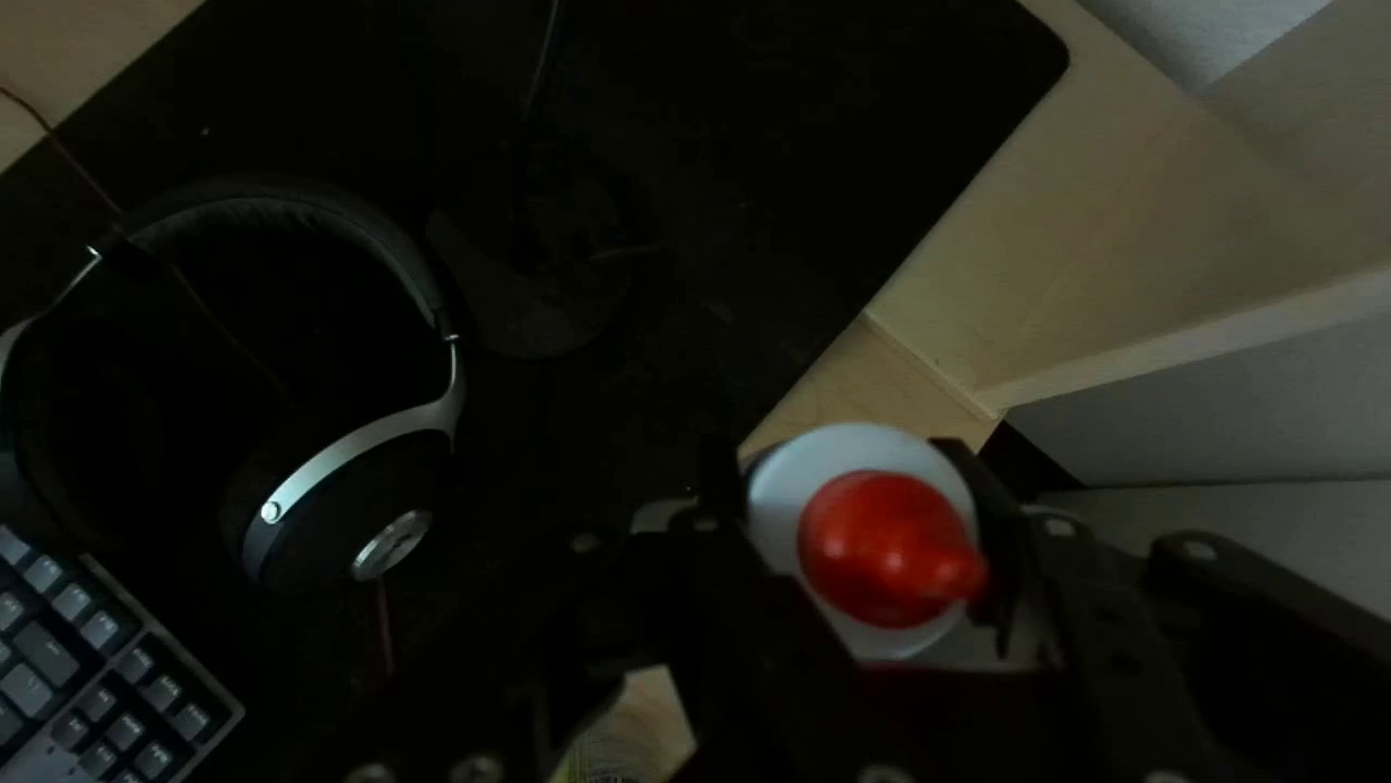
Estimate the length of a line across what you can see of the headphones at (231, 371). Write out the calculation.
True span ≈ 17.4 cm
Edges: (200, 512), (275, 180)
Span in pixels = √((275 - 200)² + (512 - 180)²) = 340 px
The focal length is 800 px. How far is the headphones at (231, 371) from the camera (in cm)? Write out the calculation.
Distance from the camera = focal length · true span / span in pixels = 800 · 17.4 / 340 = 40.9 cm
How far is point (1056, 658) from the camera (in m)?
0.10
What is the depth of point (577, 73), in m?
0.47
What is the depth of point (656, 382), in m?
0.45
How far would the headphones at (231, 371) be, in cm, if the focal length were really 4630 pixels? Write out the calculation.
Distance from the camera = focal length · true span / span in pixels = 4630 · 17.4 / 340 = 236.9 cm
